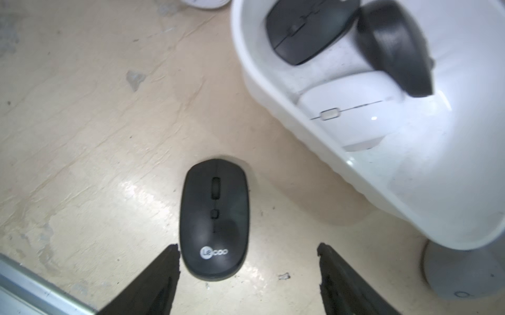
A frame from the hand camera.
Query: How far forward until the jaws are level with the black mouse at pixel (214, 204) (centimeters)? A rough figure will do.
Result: 5 centimeters
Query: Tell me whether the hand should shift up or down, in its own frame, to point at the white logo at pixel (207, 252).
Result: Down
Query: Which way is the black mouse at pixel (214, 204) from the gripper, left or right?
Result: Left
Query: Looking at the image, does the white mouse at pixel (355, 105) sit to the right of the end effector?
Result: Yes
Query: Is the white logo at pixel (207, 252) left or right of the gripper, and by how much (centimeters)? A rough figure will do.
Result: Left 3 centimeters
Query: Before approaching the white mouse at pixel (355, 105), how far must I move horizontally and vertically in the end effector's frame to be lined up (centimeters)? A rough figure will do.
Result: Right 9 centimeters and up 6 centimeters
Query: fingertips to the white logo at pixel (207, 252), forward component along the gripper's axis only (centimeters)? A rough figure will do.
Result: 3 centimeters
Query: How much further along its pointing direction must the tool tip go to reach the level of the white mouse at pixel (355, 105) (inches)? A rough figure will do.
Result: 4 inches
